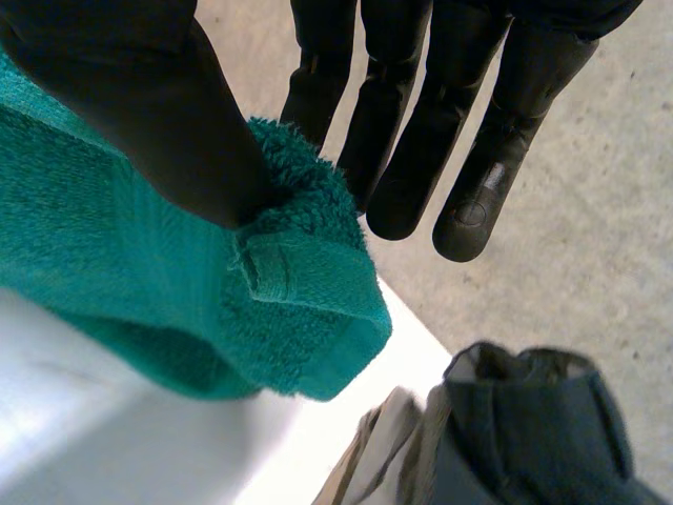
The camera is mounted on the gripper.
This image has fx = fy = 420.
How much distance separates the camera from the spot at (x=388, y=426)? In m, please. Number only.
0.336

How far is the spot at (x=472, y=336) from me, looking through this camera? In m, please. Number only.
0.668

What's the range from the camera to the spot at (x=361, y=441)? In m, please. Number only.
0.361

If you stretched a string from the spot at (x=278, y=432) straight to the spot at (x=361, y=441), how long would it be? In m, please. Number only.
0.079

